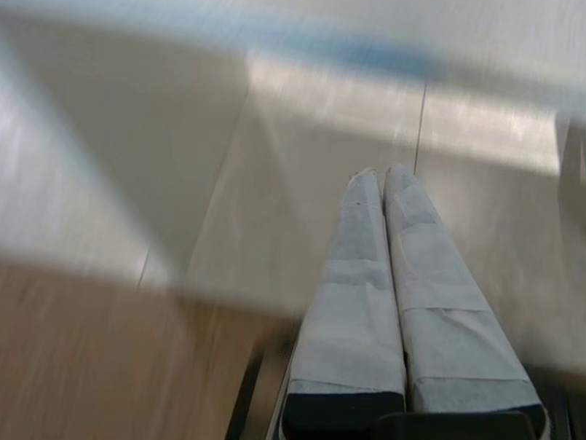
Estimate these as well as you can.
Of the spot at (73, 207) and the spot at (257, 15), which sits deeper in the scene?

spot at (73, 207)

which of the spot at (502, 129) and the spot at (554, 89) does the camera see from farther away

spot at (502, 129)

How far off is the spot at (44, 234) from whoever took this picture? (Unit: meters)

1.198

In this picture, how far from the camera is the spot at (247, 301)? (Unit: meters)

1.148

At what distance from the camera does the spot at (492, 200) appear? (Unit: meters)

1.205

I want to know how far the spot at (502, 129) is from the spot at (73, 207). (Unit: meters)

1.147

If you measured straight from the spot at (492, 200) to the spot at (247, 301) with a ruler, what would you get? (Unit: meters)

0.680

